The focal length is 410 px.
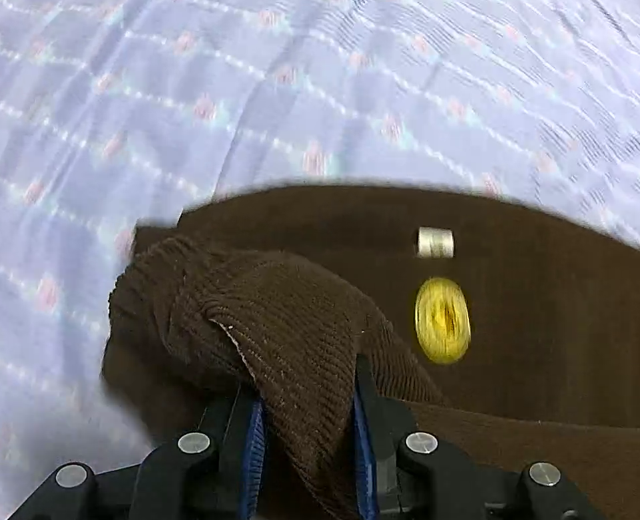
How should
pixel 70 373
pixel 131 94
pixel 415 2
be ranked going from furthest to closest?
pixel 415 2 → pixel 131 94 → pixel 70 373

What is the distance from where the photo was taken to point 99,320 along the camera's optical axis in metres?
0.203

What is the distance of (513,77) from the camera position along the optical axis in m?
0.329

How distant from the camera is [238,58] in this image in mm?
268

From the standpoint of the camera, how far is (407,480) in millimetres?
69

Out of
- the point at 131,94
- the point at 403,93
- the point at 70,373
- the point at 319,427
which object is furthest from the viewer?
the point at 403,93

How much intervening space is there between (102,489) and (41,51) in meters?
0.331

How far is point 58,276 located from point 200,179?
0.347ft

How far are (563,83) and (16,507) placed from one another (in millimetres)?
586

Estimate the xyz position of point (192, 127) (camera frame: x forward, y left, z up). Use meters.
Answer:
(0.248, 0.083, 0.087)

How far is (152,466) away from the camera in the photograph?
0.065m

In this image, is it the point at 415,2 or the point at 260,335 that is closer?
the point at 260,335

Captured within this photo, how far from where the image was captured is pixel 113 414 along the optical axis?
0.624ft

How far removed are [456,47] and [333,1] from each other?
0.117 metres

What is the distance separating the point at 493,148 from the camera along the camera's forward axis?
294 millimetres

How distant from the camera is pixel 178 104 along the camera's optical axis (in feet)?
0.821

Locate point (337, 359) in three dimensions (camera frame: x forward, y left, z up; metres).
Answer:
(0.100, -0.005, -0.025)

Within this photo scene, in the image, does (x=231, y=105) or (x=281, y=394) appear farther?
(x=231, y=105)

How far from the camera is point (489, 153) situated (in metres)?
0.292

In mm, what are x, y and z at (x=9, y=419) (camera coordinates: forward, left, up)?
(176, 182, -95)

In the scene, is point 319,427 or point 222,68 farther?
point 222,68

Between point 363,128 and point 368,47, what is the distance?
0.083 meters

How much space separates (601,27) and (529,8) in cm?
20.4
